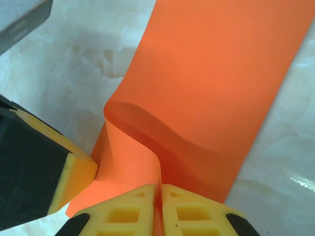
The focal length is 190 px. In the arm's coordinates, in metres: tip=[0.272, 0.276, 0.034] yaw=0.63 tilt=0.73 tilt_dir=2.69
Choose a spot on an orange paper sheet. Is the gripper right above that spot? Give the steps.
Orange paper sheet: pixel (222, 73)
Spot straight below the gripper: (175, 185)
Gap right in the picture ≈ 0.031 m
Gap up in the picture ≈ 0.064 m
Picture right, in the arm's axes = (cos(yaw), sin(yaw)) = (cos(0.63), sin(0.63)) = (0.808, 0.589)
Picture up, in the arm's axes = (-sin(yaw), cos(yaw)) = (-0.589, 0.808)
Move = gap right × picture right + gap up × picture up = 0.031 × (0.808, 0.589) + 0.064 × (-0.589, 0.808) = (-0.013, 0.070) m
Target = tip + move = (0.272, 0.276) + (-0.013, 0.070) = (0.259, 0.346) m
Distance to move = √((-0.013)² + 0.070²) = 0.071 m
Lined up (within 0.02 m)? 0.071 ≥ 0.02, so no
